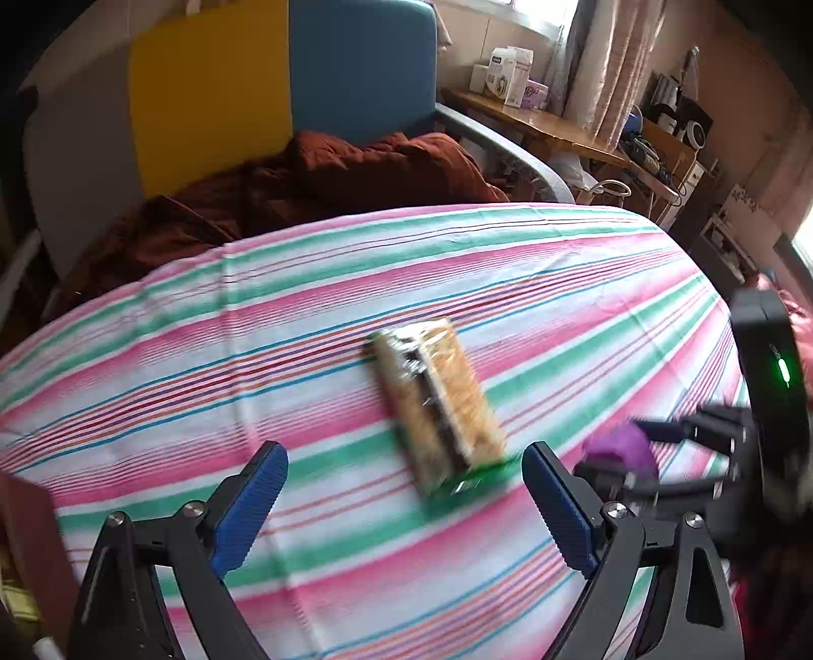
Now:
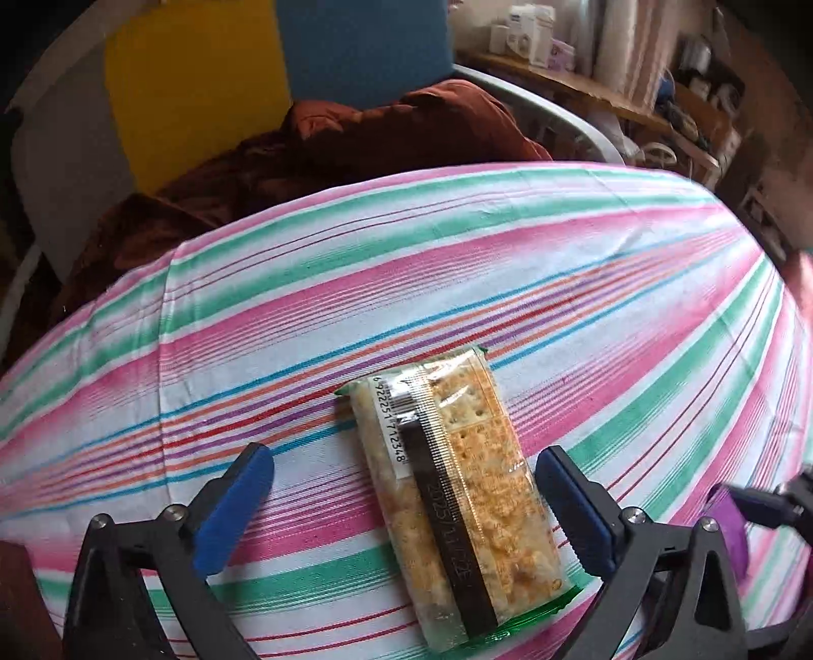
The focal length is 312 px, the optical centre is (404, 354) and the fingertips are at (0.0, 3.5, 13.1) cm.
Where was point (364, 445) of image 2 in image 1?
[384, 363]
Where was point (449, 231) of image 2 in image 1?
[428, 253]
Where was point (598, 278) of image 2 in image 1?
[528, 285]
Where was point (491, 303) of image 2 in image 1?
[453, 297]
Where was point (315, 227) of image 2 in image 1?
[339, 244]
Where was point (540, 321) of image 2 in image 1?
[485, 309]
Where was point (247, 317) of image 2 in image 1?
[297, 297]
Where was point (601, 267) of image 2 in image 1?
[531, 279]
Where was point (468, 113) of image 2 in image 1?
[446, 165]
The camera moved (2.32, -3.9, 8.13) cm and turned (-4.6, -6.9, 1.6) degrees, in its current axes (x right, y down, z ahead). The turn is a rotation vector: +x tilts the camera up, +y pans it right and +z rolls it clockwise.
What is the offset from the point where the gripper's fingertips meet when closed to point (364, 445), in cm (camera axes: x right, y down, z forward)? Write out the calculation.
In image 1: (384, 363)
Lens distortion: small
With the camera's turn undone = (384, 363) rotated by (4.6, 6.9, -1.6) degrees = (422, 338)
Parallax in y = 338 − 445 = -107 px
Pixels from centre = 338 − 354 = -16 px
Depth = (focal length × move down − pixels from centre × move ahead) ÷ parallax = (312 × (-3.9) − (-16) × 8.13) ÷ (-107) = (-1216.8 − (-130.08)) ÷ (-107) = -1086.72 ÷ (-107) = 10.2 cm
Right of the camera = (x − centre x) × depth ÷ focal length = (364 − 404) × 10.2 ÷ 312 = -1.3 cm
Down from the camera = (y − centre y) × depth ÷ focal length = (445 − 354) × 10.2 ÷ 312 = 3.0 cm
From the fingertips = (right, down, depth) − fingertips = (-1.3, 3.0, 10.2) − (0.0, 3.5, 13.1) = (-1.3, -0.5, -2.9) cm
Between the fingers? maybe
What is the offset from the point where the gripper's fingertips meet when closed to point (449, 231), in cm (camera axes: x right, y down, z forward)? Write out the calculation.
In image 1: (428, 253)
Lens distortion: small
With the camera's turn undone = (428, 253) rotated by (4.6, 6.9, -1.6) degrees = (464, 221)
Parallax in x = 464 − 449 = 15 px
Pixels from centre = 464 − 404 = 60 px
Depth = (focal length × move right − pixels from centre × move ahead) ÷ parallax = (312 × 2.32 − 60 × 8.13) ÷ 15 = (723.84 − 487.8) ÷ 15 = 236.04 ÷ 15 = 15.7 cm
Right of the camera ≈ 2.4 cm
Down from the camera ≈ -6.6 cm
From the fingertips = (right, down, depth) − fingertips = (2.4, -6.6, 15.7) − (0.0, 3.5, 13.1) = (2.4, -10.1, 2.6) cm
Between the fingers? no
